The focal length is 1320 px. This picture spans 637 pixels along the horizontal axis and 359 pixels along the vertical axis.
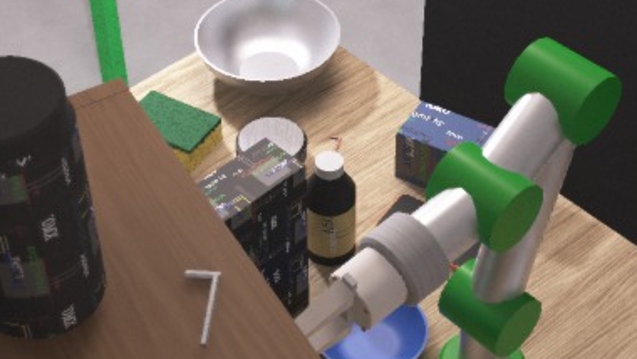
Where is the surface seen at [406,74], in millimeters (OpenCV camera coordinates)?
(196, -235, 2975)

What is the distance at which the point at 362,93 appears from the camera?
1662 mm

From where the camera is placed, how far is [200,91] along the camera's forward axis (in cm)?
166.8

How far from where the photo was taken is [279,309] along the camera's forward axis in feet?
2.363

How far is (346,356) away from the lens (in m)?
1.365

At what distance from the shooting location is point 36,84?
63.1 centimetres

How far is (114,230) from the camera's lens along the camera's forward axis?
76.3cm

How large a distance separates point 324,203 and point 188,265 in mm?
654

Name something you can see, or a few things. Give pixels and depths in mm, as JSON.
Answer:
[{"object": "bottle", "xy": [331, 212], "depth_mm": 1397}, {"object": "bowl", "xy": [267, 41], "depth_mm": 1724}, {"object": "jar", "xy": [19, 195], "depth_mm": 624}]

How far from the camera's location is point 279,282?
1.351 m

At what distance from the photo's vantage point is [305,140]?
1.554m

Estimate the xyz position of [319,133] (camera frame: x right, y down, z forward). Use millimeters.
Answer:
(1, -56, 1610)
